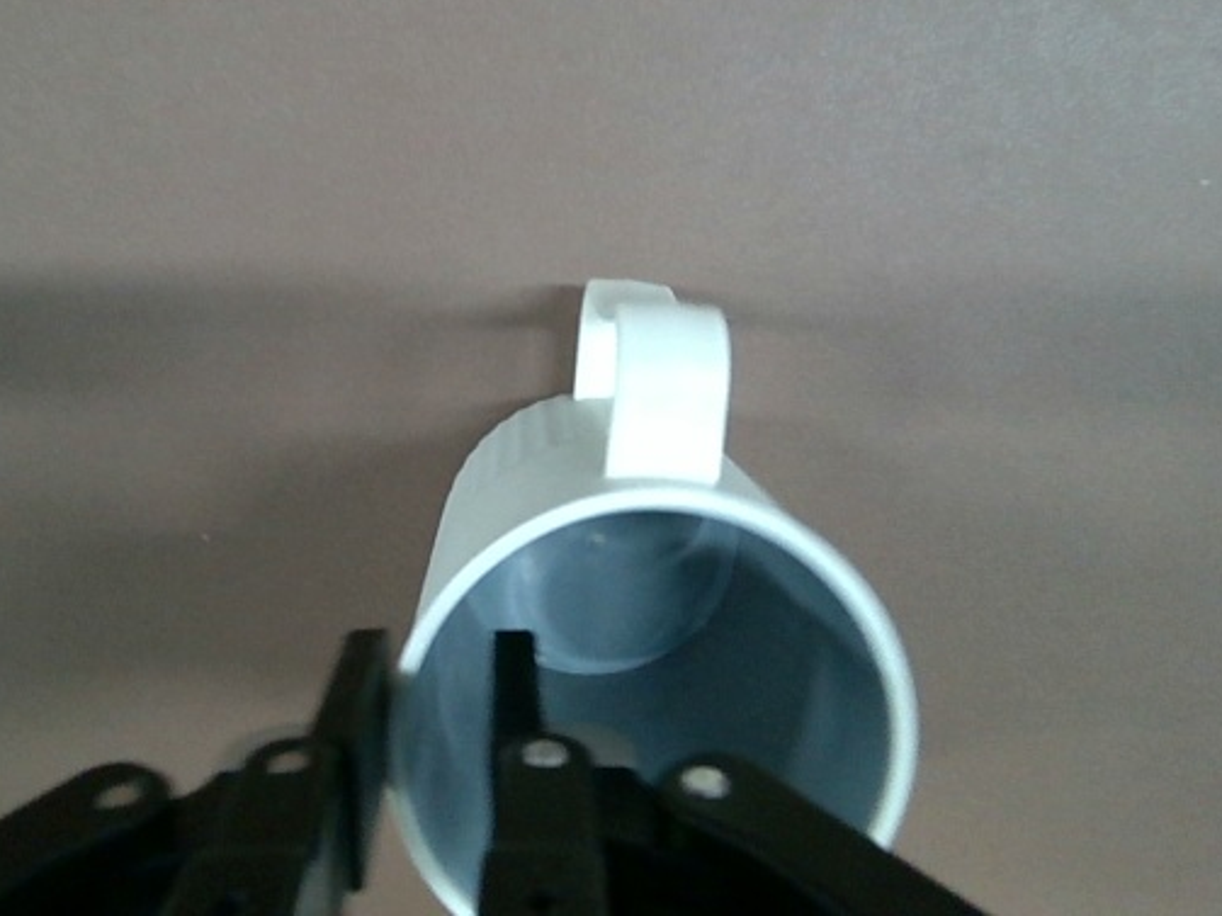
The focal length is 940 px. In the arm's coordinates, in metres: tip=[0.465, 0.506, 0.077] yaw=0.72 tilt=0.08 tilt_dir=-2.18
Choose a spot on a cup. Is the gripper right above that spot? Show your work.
Cup: pixel (700, 625)
Going straight down, the gripper lands at: (442, 678)
Offset right in the image ≈ 0.054 m
Offset up in the image ≈ -0.020 m, ignoring height (the point only appears above the landing spot because of the viewpoint)
Image right, in the arm's axes = (cos(yaw), sin(yaw)) = (cos(0.72), sin(0.72)) = (0.752, 0.659)
Image up, in the arm's axes = (-sin(yaw), cos(yaw)) = (-0.659, 0.752)
Move = offset right · image right + offset up · image up = 0.054 · (0.752, 0.659) + (-0.020) · (-0.659, 0.752) = (0.054, 0.021) m
Goal = tip + move = (0.465, 0.506) + (0.054, 0.021) = (0.519, 0.527) m
Length of the move = √(0.054² + 0.021²) = 0.058 m
Lined up (within 0.02 m)? 0.058 ≥ 0.02, so no
